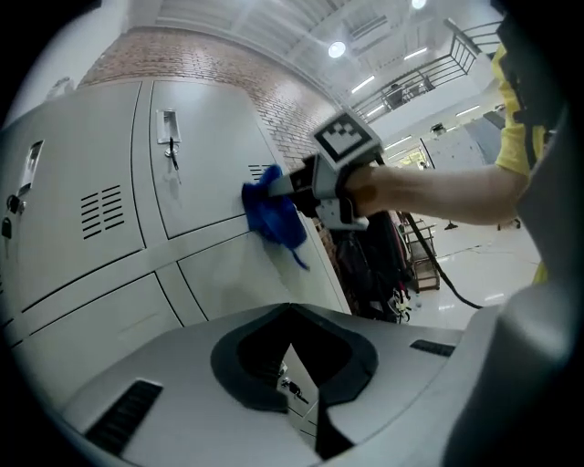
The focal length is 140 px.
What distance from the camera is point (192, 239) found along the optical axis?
6.61 inches

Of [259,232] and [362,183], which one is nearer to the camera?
[362,183]

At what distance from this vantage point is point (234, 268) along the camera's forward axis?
0.645 feet

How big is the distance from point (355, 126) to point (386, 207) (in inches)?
4.28

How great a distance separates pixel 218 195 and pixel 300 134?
1560mm

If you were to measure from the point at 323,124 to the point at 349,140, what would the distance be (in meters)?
0.041

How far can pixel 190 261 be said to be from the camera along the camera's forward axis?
0.158 metres

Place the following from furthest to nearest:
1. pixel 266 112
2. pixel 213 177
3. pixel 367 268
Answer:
pixel 266 112 > pixel 367 268 > pixel 213 177

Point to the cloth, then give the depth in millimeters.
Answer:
(272, 214), 232 millimeters

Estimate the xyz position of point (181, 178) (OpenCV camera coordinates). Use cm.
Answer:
(-17.6, -8.7, 17.3)

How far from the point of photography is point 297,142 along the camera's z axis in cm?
124.8

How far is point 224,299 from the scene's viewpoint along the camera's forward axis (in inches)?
6.80

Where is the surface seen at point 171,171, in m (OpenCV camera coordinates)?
(-0.191, -0.096, 0.163)

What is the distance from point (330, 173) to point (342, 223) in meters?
0.069

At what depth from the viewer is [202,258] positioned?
170 millimetres

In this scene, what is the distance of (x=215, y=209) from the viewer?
0.660 ft

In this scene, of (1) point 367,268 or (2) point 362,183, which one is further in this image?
(1) point 367,268

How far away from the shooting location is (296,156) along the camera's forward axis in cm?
114.8
